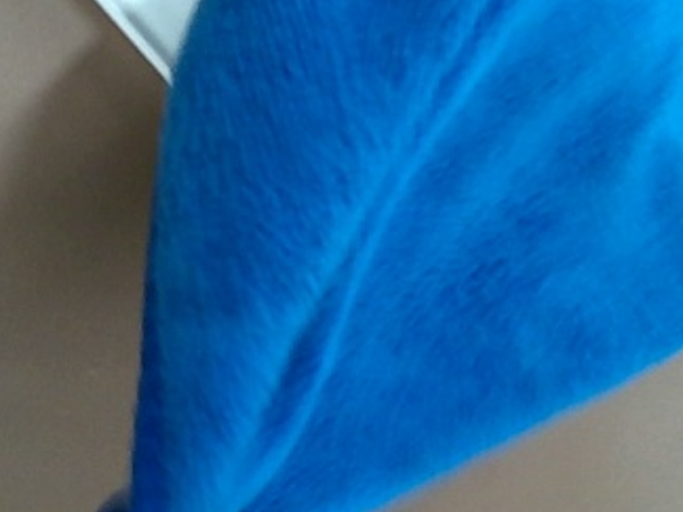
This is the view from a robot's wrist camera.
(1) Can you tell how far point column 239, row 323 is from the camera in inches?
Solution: 5
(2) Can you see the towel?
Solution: Yep.
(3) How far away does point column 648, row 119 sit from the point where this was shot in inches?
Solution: 7
